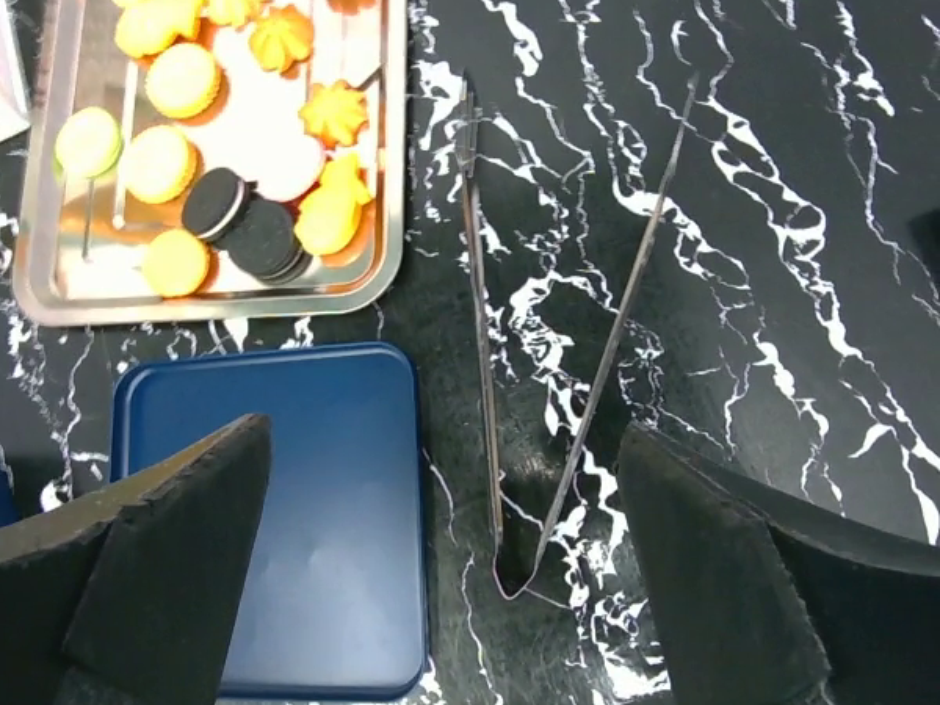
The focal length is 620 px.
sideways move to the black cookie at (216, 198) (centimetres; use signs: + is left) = 13.1
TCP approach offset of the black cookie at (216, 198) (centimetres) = 22.2
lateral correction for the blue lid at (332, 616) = left
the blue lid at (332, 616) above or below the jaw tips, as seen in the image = below
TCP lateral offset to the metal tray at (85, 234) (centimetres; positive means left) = 23.2
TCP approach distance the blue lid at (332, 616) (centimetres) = 2.4
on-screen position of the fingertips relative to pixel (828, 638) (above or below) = above
